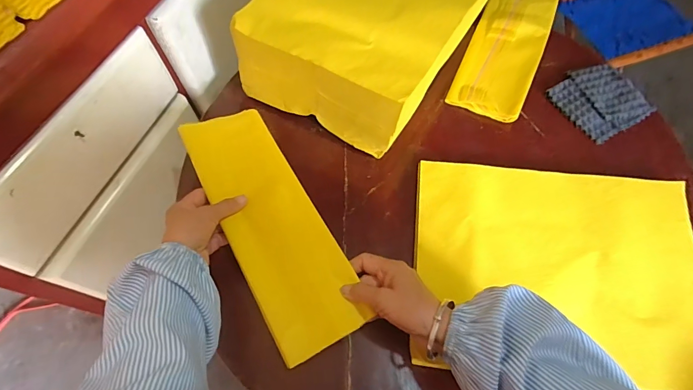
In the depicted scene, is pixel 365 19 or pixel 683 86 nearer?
pixel 365 19

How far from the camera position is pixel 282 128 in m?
0.598

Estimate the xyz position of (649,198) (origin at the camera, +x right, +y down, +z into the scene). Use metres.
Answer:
(0.406, 0.005, 0.508)

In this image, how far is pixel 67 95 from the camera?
1.483 feet

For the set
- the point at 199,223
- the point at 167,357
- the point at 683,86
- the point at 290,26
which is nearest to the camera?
the point at 167,357

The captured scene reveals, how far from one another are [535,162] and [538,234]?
152 mm

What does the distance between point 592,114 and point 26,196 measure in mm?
781

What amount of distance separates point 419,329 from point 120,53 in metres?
0.503

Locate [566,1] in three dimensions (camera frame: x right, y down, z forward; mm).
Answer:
(638, -562, 1101)

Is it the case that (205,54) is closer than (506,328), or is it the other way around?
(506,328)

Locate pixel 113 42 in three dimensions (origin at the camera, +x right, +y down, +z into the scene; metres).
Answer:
(-0.298, -0.195, 0.485)

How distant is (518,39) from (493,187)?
31.2 centimetres

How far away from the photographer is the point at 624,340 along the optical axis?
0.447 metres

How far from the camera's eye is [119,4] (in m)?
0.463

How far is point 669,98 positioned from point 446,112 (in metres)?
1.284

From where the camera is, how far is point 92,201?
532 millimetres

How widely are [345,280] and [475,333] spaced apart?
0.530 feet

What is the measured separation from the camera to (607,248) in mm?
488

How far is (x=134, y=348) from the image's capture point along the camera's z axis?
325 millimetres

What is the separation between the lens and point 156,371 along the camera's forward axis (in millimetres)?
315

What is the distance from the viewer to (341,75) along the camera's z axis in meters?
0.473

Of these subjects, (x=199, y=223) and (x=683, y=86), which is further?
(x=683, y=86)

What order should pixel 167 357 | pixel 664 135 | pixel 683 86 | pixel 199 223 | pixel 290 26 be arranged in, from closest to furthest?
pixel 167 357
pixel 199 223
pixel 290 26
pixel 664 135
pixel 683 86
